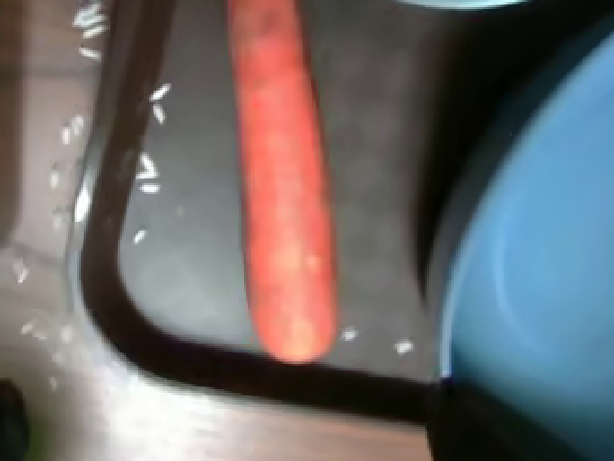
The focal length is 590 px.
On screen, relative to the black tray at x=417, y=69, is the orange carrot up or down?
A: down
B: up
A
Toward which side of the frame must the orange carrot be moved to get to the black tray at x=417, y=69? Choose left or right.
A: left
B: right
B
